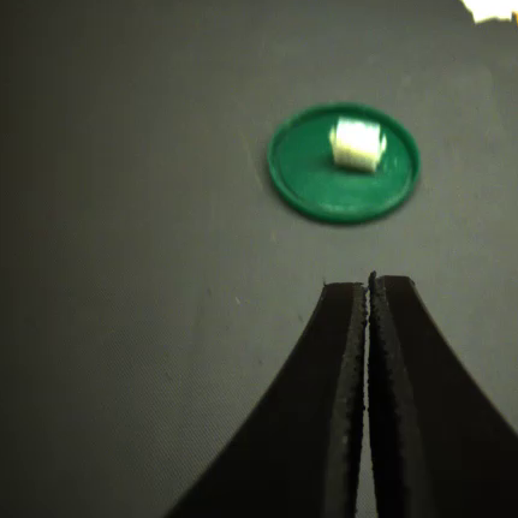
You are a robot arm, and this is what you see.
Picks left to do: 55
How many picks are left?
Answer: 55 picks
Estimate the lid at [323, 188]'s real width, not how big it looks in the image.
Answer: About 0.085 m.
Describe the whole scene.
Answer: A small white object rests on a round green lid or dish, which lies on a plain grey surface. Dark gripper jaws reach in from the bottom, and a bright white patch is partly visible at the top right corner.
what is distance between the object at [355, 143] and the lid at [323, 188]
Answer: About 0.030 m.
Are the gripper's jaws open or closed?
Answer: The jaws are closed or very nearly closed, with only a thin gap between them.
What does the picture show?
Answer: It shows a gripper's dark jaws in front of a round green dish-like piece holding a small white object on a grey surface.
